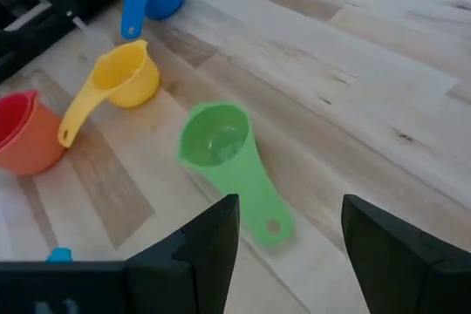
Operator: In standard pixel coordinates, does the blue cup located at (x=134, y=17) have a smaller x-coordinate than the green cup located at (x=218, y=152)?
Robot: yes
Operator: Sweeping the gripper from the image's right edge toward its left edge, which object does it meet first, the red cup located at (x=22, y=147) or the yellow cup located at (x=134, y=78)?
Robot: the yellow cup
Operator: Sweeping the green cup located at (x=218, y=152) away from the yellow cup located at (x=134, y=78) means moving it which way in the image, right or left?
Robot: right
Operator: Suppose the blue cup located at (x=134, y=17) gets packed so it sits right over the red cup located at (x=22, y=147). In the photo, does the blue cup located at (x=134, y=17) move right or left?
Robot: left
